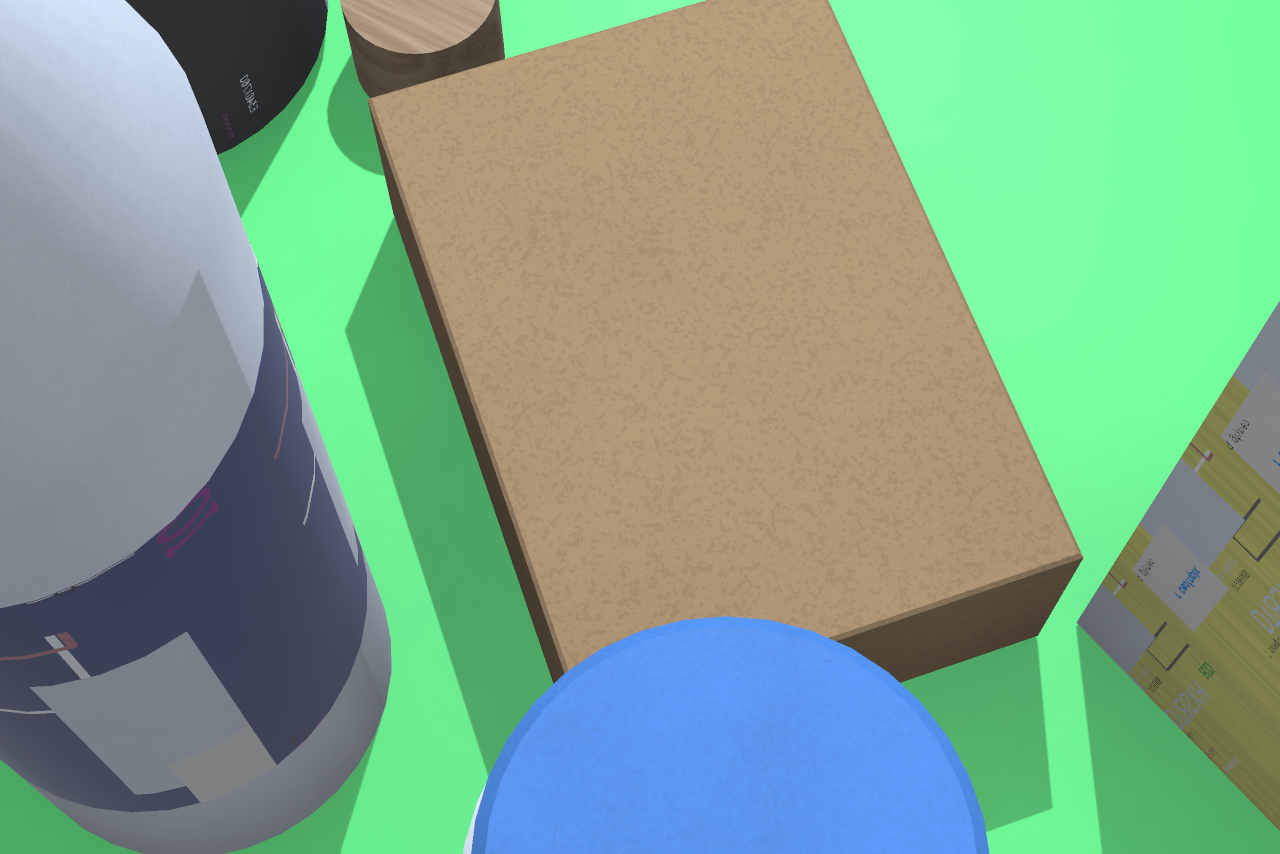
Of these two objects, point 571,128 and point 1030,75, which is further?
point 1030,75

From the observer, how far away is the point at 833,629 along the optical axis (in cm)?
36.1

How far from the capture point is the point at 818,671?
10.75 inches

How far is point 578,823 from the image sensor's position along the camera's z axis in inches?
10.43

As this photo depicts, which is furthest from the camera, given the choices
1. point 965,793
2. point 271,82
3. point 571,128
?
point 271,82

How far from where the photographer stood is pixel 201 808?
361 mm

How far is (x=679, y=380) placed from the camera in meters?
0.381

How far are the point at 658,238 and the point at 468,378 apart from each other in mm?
46

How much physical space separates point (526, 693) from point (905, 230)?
0.117m

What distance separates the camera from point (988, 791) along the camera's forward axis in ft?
1.308

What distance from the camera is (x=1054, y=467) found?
42.5cm

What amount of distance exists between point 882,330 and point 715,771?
0.138 metres

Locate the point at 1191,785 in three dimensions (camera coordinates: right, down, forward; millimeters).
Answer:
(107, 70, 399)

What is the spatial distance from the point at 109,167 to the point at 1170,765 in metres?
0.259

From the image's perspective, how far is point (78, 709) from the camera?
298mm

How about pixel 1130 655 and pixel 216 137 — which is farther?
pixel 216 137

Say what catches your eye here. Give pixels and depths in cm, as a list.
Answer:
- box (718,344): 38.3 cm

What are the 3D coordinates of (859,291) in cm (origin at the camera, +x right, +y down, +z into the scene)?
(4.1, -2.6, 38.8)
